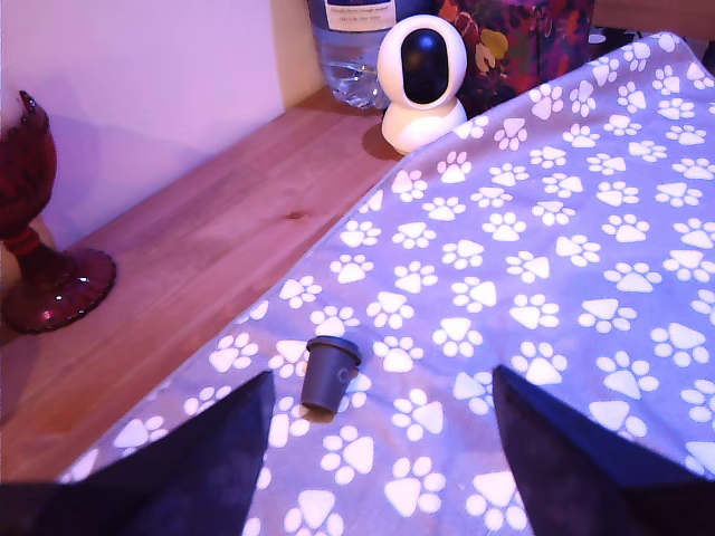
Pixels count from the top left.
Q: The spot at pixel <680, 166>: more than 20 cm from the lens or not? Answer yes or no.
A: yes
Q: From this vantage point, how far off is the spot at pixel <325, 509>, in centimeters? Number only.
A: 26.8
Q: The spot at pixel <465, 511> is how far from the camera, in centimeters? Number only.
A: 25.8
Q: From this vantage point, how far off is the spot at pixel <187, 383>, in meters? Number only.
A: 0.336
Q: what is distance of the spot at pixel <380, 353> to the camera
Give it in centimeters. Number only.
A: 33.1
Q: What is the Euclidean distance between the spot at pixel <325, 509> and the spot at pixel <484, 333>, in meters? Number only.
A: 0.147
